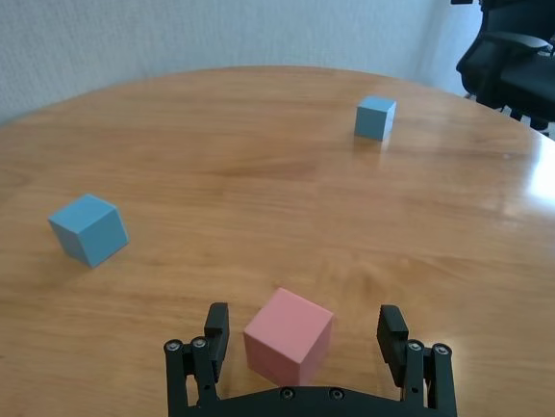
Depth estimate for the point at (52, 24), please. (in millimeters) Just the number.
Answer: 434
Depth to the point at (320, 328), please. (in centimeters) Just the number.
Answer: 16.5
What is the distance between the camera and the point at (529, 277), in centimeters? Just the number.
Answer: 22.7
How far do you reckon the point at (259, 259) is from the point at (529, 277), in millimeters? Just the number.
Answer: 167
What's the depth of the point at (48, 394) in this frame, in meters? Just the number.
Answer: 0.173
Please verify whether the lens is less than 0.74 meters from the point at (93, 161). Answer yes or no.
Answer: Yes
